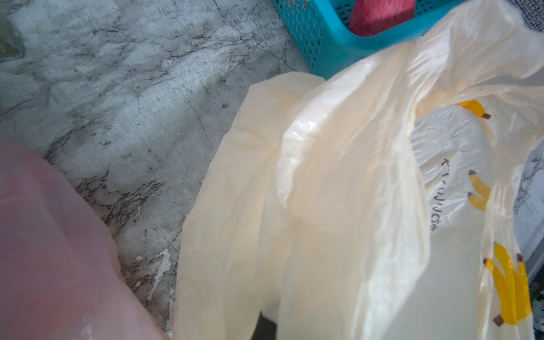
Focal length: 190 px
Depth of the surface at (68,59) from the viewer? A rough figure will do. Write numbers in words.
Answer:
twenty-one centimetres
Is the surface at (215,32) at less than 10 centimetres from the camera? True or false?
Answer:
false
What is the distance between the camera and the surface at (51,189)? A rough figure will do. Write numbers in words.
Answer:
fifteen centimetres
